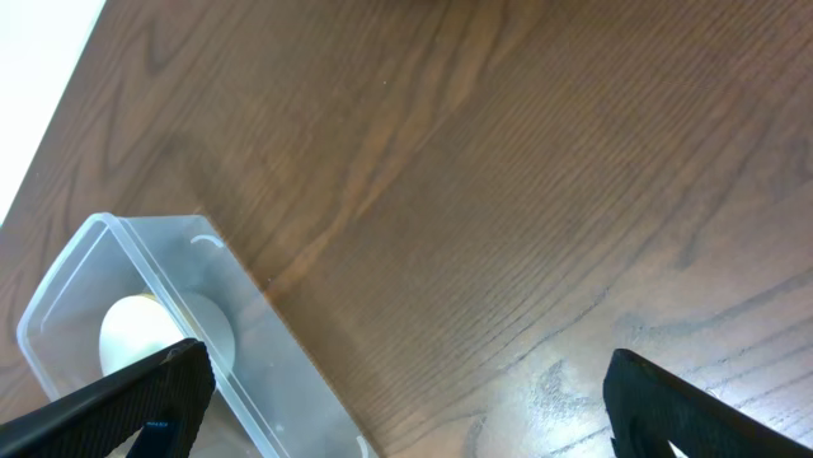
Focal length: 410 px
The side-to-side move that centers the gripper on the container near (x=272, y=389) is 5 in to the left.
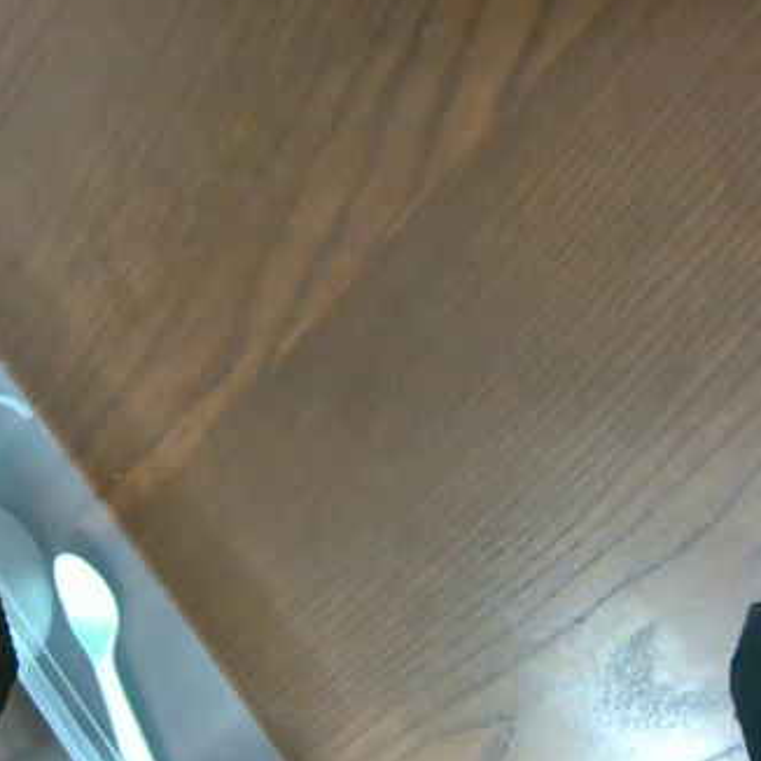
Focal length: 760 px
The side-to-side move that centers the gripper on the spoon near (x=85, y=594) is 6 in to the left.
